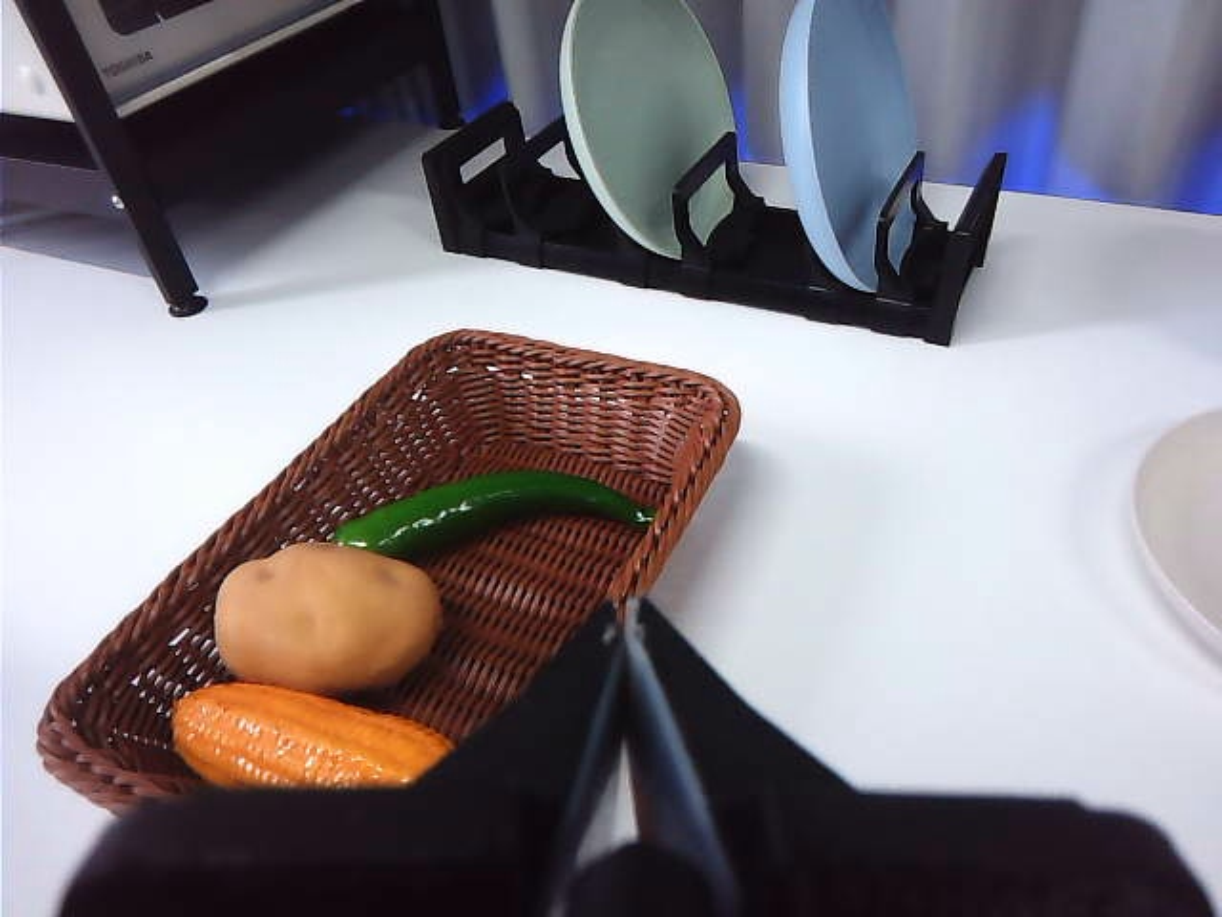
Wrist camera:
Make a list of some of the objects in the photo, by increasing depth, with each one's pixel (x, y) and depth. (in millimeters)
- orange corn cob: [231, 734], 318 mm
- brown potato: [317, 618], 340 mm
- green chili pepper: [430, 520], 415 mm
- white plate: [1179, 482], 439 mm
- brown wicker basket: [463, 404], 500 mm
- light blue plate: [846, 109], 572 mm
- black metal stand: [138, 165], 589 mm
- white plate: [646, 94], 643 mm
- black metal stand: [495, 191], 721 mm

